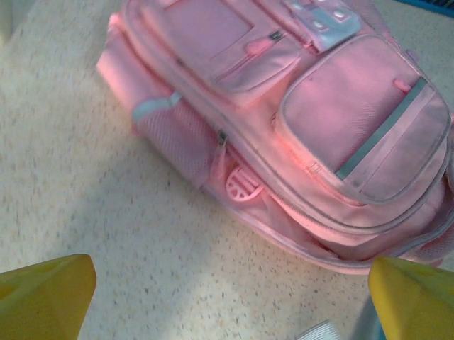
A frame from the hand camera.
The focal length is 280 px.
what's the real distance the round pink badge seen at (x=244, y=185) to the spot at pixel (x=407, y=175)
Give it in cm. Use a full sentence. Measured in 3D, the distance from the round pink badge seen at (x=244, y=185) to the spot at pixel (x=407, y=175) is 15.4 cm.
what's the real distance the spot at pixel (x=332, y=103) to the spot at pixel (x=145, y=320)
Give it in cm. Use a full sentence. Measured in 3D, the distance from the spot at pixel (x=332, y=103) to the spot at pixel (x=145, y=320) is 27.2 cm.
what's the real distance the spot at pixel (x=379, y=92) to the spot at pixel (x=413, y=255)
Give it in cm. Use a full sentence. Measured in 3D, the distance from the spot at pixel (x=379, y=92) to the spot at pixel (x=413, y=255) is 17.8 cm.
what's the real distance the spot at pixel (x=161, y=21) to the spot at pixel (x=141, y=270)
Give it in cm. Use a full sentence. Measured in 3D, the distance from the spot at pixel (x=161, y=21) to the spot at pixel (x=141, y=270) is 24.7 cm.
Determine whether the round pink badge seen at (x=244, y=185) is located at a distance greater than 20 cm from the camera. yes
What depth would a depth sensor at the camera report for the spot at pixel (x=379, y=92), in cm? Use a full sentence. The image puts the spot at pixel (x=379, y=92) at a depth of 30.8 cm.
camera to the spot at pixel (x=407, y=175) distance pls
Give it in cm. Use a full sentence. The image puts the spot at pixel (x=407, y=175) at a depth of 25.9 cm.
